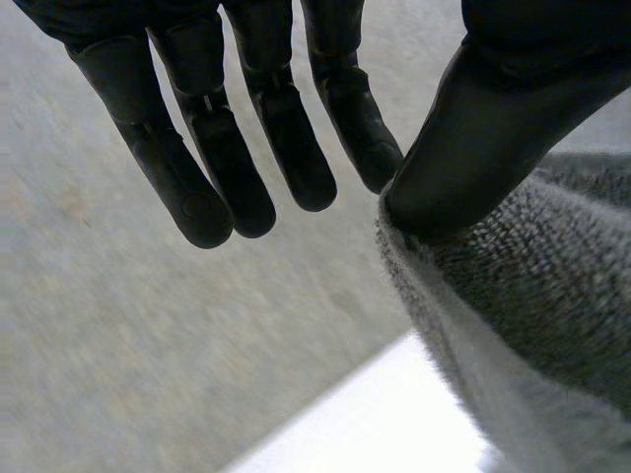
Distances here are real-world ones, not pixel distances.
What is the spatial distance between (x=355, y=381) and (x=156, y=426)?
28.1 cm

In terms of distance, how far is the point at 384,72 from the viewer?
0.739 m

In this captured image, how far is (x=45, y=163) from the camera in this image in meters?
0.492

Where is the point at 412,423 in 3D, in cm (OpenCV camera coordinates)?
(10.4, 19.9, 41.7)

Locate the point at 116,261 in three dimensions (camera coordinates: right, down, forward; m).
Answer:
(-0.262, 0.029, 0.506)

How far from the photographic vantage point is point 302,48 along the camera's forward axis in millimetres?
677

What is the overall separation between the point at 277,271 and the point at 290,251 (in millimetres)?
38

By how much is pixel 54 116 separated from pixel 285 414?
515mm

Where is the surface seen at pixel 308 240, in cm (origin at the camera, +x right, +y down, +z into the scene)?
(-1.3, 0.2, 61.9)

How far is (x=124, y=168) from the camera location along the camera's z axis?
528 millimetres

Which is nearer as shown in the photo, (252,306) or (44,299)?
(44,299)

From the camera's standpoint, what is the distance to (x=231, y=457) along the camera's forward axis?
521 mm

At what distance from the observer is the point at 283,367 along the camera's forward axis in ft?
1.870

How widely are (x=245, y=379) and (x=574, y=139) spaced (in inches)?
37.63

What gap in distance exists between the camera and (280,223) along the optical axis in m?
0.605

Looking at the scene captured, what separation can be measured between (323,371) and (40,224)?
0.434m

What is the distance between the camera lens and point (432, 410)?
1.386 ft

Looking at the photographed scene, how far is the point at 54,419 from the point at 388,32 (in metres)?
0.830

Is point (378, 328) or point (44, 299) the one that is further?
point (378, 328)

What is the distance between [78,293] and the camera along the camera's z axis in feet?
1.585
